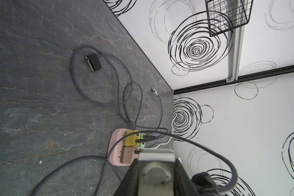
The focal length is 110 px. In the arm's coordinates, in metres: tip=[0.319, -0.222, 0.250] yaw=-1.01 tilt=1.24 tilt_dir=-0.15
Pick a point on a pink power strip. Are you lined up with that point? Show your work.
Pink power strip: pixel (116, 150)
Going straight down, the gripper lands at: (40, 151)
Offset right in the picture ≈ 0.150 m
Offset up in the picture ≈ -0.007 m
Picture right, in the arm's axes = (cos(yaw), sin(yaw)) = (cos(-1.01), sin(-1.01)) = (0.532, -0.847)
Picture up, in the arm's axes = (-sin(yaw), cos(yaw)) = (0.847, 0.532)
Move = offset right · picture right + offset up · picture up = 0.150 · (0.532, -0.847) + (-0.007) · (0.847, 0.532) = (0.074, -0.131) m
New position = tip + move = (0.319, -0.222) + (0.074, -0.131) = (0.393, -0.353) m
Length of the move = √(0.074² + (-0.131)²) = 0.150 m
Lined up (within 0.02 m)? 0.150 ≥ 0.02, so no
